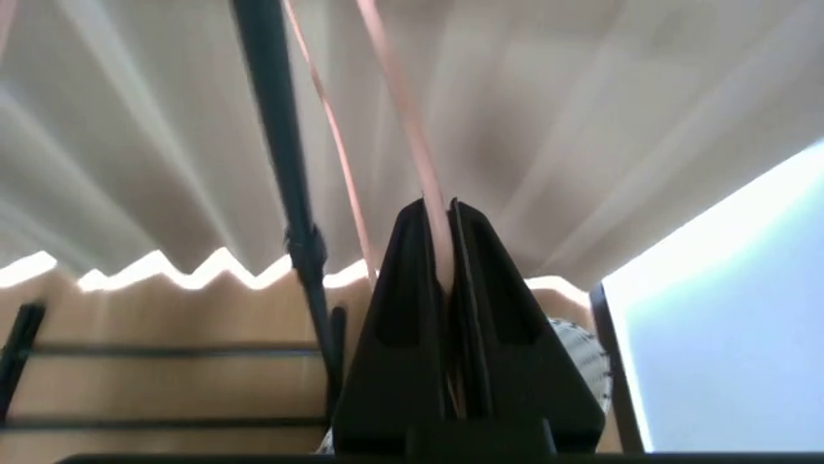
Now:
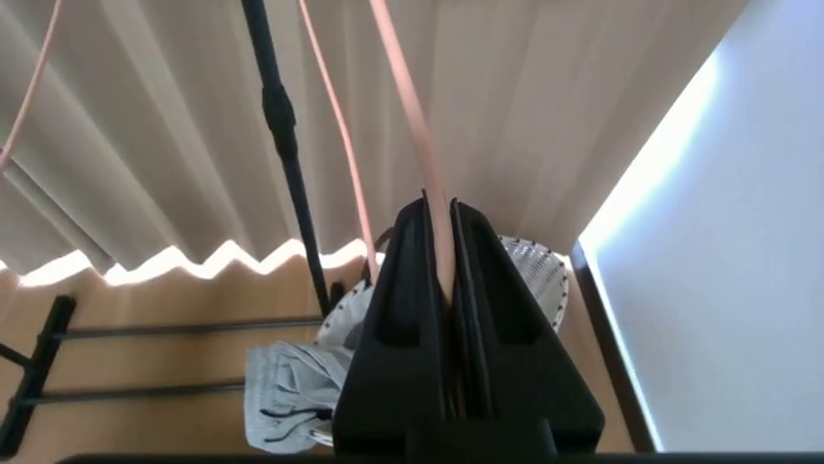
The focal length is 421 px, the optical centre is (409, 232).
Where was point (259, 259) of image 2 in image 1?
[254, 272]
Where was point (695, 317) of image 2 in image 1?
[734, 409]
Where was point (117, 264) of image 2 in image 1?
[95, 268]
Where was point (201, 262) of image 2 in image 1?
[188, 271]
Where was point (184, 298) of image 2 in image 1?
[169, 311]
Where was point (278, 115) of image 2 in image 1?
[308, 257]
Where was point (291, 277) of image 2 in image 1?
[288, 295]
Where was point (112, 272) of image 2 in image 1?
[88, 277]
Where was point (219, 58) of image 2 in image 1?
[220, 86]
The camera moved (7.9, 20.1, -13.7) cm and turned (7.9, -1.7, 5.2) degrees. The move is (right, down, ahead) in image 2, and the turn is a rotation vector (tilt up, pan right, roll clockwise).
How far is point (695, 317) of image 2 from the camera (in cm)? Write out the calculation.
Same point in image 1: (734, 409)
Lens distortion: small
Without the rotation = (734, 409) rotated by (-7.9, 1.7, -5.2) degrees = (797, 453)
Shift in y = 453 − 317 = 136 px
Pixels from centre = 453 − 232 = 221 px
Depth = (focal length × move down − pixels from centre × move ahead) / shift = (421 × 20.1 − 221 × (-13.7)) / 136 = (8462.1 − (-3027.7)) / 136 = 11489.8 / 136 = 84.5 cm
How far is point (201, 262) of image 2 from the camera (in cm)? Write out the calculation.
Same point in image 1: (188, 271)
Lens distortion: small
Without the rotation = (188, 271) rotated by (-7.9, 1.7, -5.2) degrees = (205, 349)
Shift in y = 349 − 262 = 87 px
Pixels from centre = 349 − 232 = 117 px
Depth = (focal length × move down − pixels from centre × move ahead) / shift = (421 × 20.1 − 117 × (-13.7)) / 87 = (8462.1 − (-1602.9)) / 87 = 10065 / 87 = 115.7 cm
